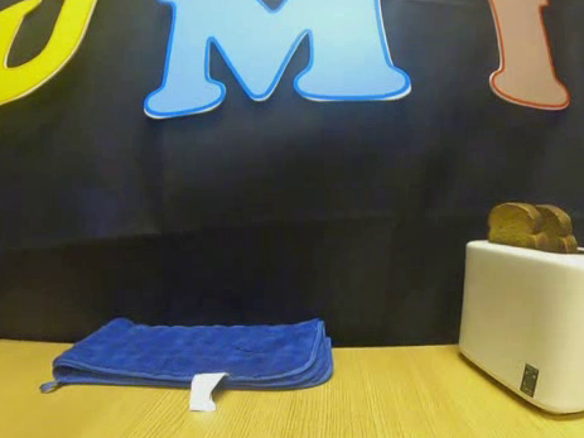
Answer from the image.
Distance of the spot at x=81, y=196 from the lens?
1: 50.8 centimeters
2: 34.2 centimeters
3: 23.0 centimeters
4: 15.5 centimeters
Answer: 1
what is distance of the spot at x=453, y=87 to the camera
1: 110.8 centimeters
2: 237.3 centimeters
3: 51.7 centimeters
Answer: 3
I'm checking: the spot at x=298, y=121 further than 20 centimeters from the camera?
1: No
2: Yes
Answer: 2
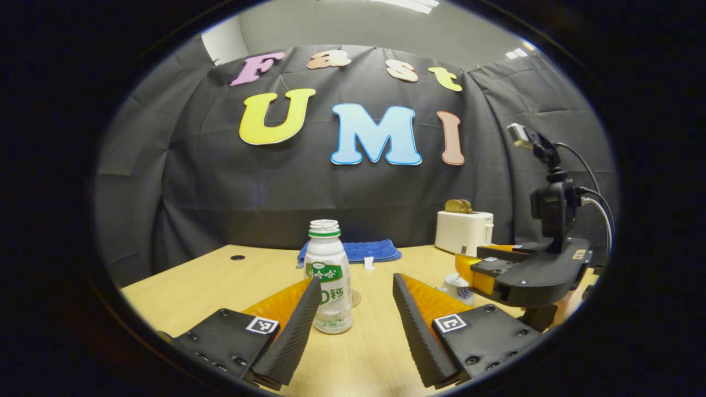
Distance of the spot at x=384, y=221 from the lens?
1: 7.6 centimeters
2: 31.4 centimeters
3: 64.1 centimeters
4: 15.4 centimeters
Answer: 3
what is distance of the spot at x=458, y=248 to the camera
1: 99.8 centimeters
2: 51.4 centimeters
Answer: 2
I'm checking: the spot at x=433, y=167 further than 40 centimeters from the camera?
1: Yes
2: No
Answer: 1
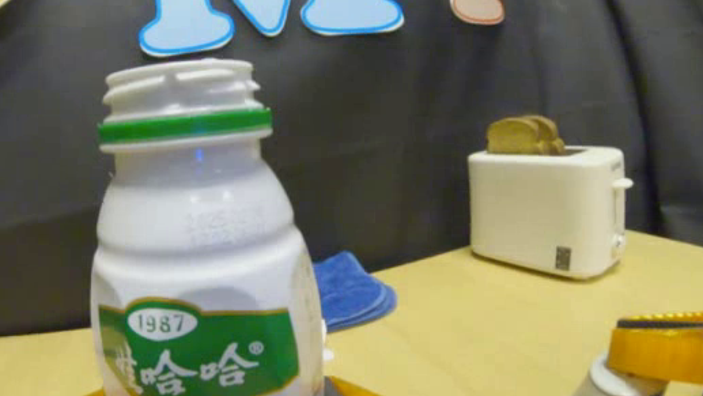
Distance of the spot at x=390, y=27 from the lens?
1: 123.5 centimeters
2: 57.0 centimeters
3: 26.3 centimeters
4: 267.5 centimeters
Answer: 2
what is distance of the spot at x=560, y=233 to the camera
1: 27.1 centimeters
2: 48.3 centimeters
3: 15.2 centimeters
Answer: 2
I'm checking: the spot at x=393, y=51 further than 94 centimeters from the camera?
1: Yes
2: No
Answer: 2
